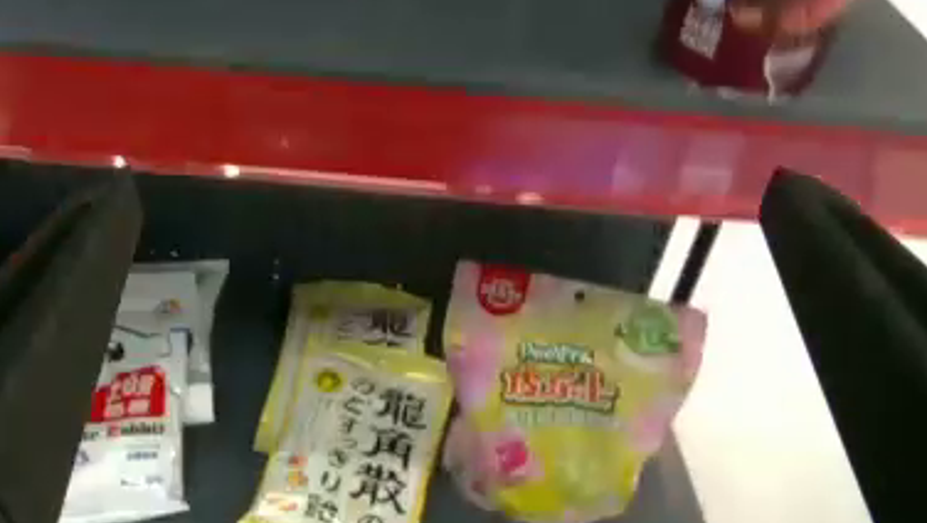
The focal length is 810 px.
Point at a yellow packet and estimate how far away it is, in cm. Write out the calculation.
Pixel: (351, 467)
Edge pixels: (284, 432), (432, 471)
Size in the image = sqrt((432 - 284)^2 + (471 - 432)^2) = 153 px
Physical size: about 12.3 cm
Distance from the camera = focal length * physical size / size in the image = 810 * 12.3 / 153 = 65.1 cm
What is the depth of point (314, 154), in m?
0.310
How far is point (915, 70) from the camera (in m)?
0.339
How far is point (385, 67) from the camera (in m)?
0.309
